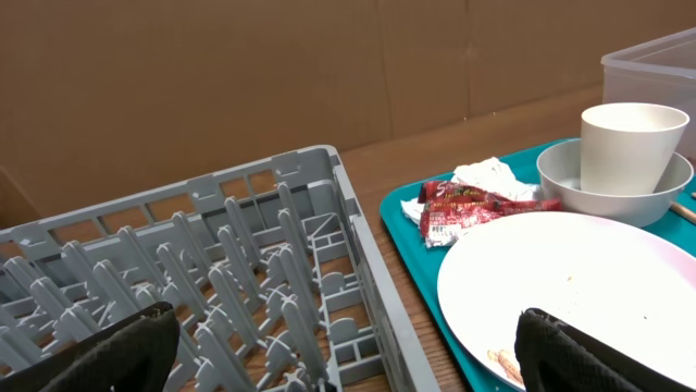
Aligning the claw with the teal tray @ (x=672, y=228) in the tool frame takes 11.3 inches to the right and 3.5 inches down.
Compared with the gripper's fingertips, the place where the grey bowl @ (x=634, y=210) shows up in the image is higher.
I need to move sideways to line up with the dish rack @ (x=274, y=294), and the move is 2.6 inches to the left.
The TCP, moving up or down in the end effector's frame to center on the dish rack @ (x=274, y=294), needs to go 5.6 inches down.
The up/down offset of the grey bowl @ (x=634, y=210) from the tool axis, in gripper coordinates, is 2.7 inches down.
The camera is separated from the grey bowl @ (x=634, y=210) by 11.6 inches.
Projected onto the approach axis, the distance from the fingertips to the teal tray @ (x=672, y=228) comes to 7.7 inches.
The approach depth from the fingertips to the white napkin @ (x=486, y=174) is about 12.1 inches.
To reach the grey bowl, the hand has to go right.
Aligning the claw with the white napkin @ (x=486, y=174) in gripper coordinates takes 6.3 inches to the right and 3.3 inches down.
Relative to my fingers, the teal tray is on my right.
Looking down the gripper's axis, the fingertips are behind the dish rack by 6.8 inches.
